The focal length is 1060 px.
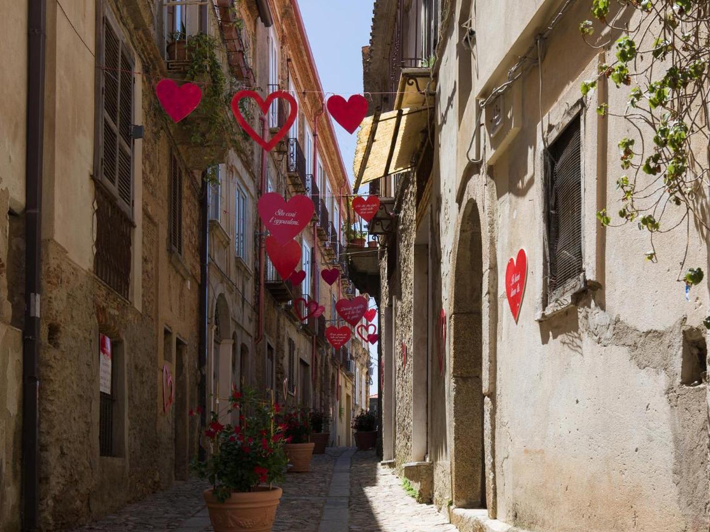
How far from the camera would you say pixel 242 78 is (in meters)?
18.6

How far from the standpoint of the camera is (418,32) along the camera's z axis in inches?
559

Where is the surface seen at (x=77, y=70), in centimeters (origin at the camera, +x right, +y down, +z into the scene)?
(-243, -171, 928)

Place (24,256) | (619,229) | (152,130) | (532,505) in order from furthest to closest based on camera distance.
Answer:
(152,130), (24,256), (532,505), (619,229)

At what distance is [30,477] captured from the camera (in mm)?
7772

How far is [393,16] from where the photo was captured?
17.1m

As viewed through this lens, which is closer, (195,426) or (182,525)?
(182,525)

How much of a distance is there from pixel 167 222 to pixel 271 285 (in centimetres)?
1107

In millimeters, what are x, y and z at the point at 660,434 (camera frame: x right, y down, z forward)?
(1270, 699, 4413)

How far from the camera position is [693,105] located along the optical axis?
4.17m

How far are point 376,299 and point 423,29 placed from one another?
10461 millimetres

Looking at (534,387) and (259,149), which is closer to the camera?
(534,387)

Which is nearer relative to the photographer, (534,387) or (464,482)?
(534,387)

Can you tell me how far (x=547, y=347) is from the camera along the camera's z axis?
6206 millimetres

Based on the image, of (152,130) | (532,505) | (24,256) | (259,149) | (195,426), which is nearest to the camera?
(532,505)

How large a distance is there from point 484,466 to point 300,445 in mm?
7644

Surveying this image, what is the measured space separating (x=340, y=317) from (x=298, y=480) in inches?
480

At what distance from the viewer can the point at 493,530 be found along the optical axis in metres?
7.09

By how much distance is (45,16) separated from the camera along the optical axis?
27.2ft

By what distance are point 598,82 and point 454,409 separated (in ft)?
15.2

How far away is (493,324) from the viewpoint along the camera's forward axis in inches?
303

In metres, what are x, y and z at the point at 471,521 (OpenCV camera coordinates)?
(0.89, 1.94, 8.05)

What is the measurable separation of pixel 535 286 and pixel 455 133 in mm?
3524
